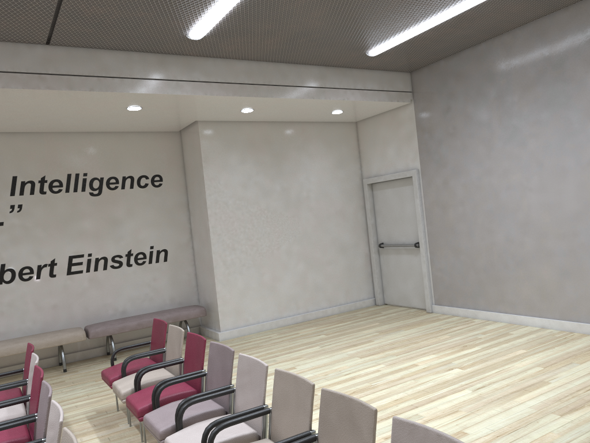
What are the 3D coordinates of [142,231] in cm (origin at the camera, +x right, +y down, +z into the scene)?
(-252, 15, 843)

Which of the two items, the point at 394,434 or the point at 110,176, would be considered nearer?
the point at 394,434

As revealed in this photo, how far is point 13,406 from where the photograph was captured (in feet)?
14.1

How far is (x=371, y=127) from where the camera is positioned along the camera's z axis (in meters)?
9.43

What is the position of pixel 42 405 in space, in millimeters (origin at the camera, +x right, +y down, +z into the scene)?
(-1686, 1228, 3418)

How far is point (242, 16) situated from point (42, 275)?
193 inches

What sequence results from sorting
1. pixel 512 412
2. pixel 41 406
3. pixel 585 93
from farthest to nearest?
1. pixel 585 93
2. pixel 512 412
3. pixel 41 406

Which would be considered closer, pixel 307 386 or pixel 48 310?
pixel 307 386

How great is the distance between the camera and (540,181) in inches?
263

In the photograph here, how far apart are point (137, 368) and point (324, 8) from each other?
4189mm

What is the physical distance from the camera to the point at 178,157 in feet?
28.9

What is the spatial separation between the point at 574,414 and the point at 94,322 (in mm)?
6635

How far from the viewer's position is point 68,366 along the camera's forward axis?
7498 millimetres

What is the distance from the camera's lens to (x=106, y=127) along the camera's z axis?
786cm

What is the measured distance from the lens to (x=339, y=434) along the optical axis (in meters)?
2.61

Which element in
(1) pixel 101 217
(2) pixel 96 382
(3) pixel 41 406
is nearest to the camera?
(3) pixel 41 406

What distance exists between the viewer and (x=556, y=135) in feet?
21.1

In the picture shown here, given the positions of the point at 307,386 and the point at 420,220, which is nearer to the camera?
the point at 307,386

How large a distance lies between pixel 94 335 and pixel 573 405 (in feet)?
20.1

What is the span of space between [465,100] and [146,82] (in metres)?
4.55

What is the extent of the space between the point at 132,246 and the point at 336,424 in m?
6.42

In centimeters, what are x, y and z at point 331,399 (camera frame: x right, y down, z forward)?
(19, 93, 269)

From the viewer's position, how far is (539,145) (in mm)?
6654
